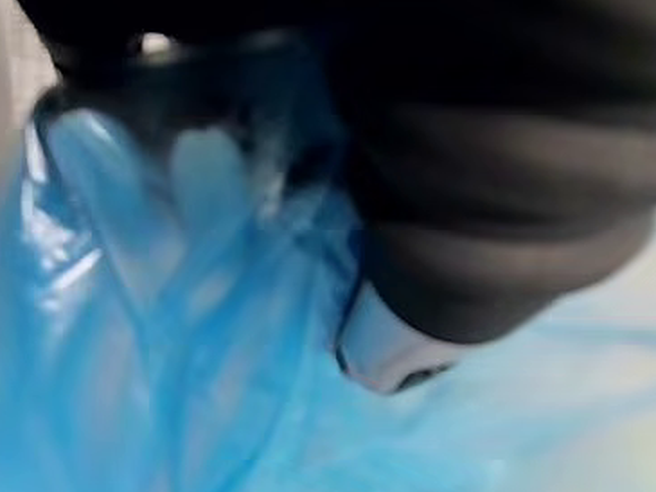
Query: How much distance separates the camera from the spot at x=286, y=51?
Result: Roughly 8.6 centimeters.
Query: Ranking the spot at x=491, y=336 and the spot at x=498, y=363 by distance from the camera, which comes out farther?
Result: The spot at x=498, y=363.
Query: How much further from the camera does the spot at x=157, y=166 appear to be than the spot at x=631, y=243?
Result: Roughly 3.6 centimeters.
Query: Judge whether the spot at x=92, y=114 lies more than 4 centimeters away from the camera.
Result: Yes.
Query: distance from camera to the spot at x=211, y=200?
Result: Roughly 10.4 centimeters.
Query: Tell me the distance between the spot at x=211, y=200 and the spot at x=498, y=363.
Result: Roughly 10.6 centimeters.
